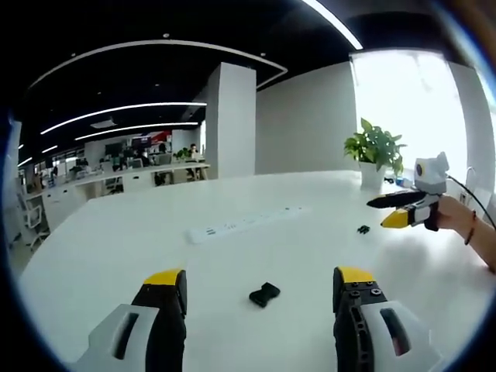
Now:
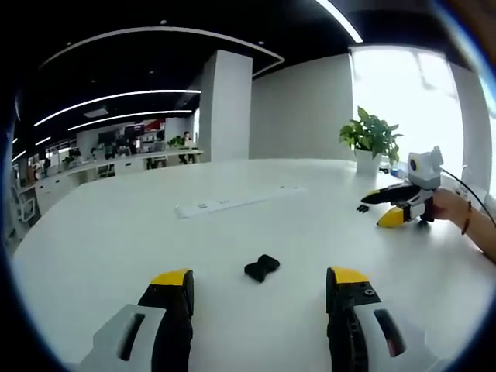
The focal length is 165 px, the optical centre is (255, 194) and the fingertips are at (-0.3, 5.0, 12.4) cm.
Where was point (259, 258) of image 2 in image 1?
[262, 286]
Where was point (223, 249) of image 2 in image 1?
[229, 276]
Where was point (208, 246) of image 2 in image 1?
[216, 273]
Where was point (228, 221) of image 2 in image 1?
[234, 247]
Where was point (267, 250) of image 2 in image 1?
[270, 279]
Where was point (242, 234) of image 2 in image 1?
[247, 261]
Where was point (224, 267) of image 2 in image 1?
[230, 294]
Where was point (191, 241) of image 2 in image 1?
[200, 268]
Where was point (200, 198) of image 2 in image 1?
[207, 220]
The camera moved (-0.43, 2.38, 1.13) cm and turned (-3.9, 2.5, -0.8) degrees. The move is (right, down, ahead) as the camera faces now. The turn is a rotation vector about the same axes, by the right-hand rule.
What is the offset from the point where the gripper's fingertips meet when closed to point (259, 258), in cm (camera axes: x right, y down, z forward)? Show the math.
In image 1: (262, 286)
Lens distortion: too large to triangulate
Depth ≈ 14.4 cm
Right of the camera ≈ 0.4 cm
Down from the camera ≈ 5.9 cm
Offset = (right, down, depth) − fingertips = (0.4, 5.9, 14.4) − (-0.3, 5.0, 12.4) = (0.7, 0.9, 2.0) cm
Between the fingers? no
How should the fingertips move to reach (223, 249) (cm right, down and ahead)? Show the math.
In image 1: (229, 276)
Lens distortion: too large to triangulate
Depth ≈ 16.6 cm
Right of the camera ≈ -3.4 cm
Down from the camera ≈ 5.8 cm
Offset = (right, down, depth) − fingertips = (-3.4, 5.8, 16.6) − (-0.3, 5.0, 12.4) = (-3.1, 0.8, 4.2) cm
Between the fingers? no
